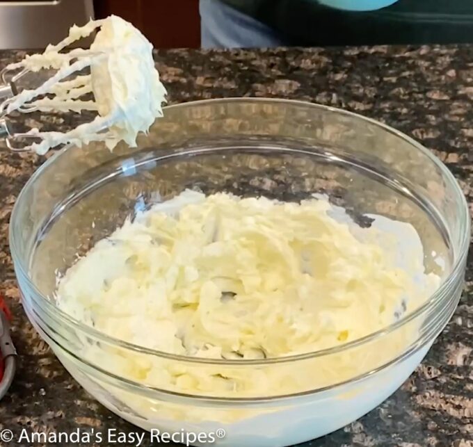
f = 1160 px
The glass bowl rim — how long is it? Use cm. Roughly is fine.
24
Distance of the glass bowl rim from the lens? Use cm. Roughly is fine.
58
